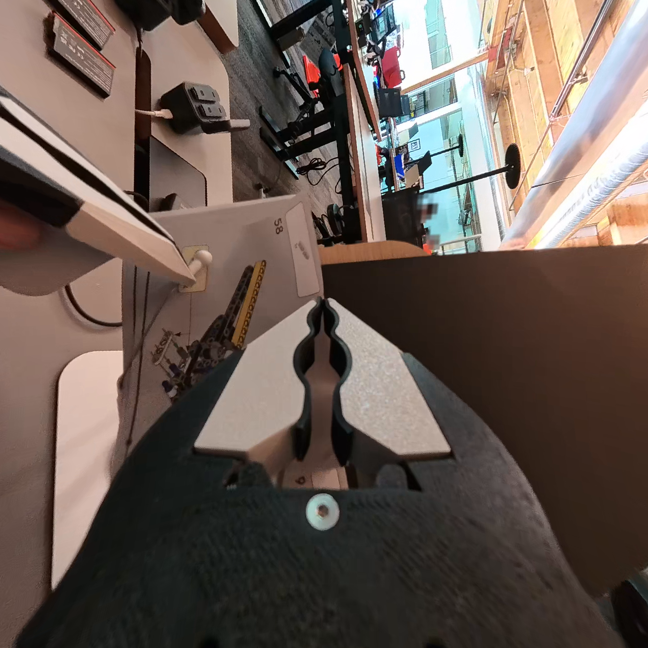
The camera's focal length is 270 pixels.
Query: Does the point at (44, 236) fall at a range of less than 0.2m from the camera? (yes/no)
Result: Yes.
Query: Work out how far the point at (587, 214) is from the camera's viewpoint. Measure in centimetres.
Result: 306.4cm.
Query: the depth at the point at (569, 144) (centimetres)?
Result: 294.4cm.
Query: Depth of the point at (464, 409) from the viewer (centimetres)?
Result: 7.5cm.
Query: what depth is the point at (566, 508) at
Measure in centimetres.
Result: 21.6cm.
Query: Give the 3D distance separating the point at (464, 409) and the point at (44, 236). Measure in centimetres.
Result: 17.2cm.
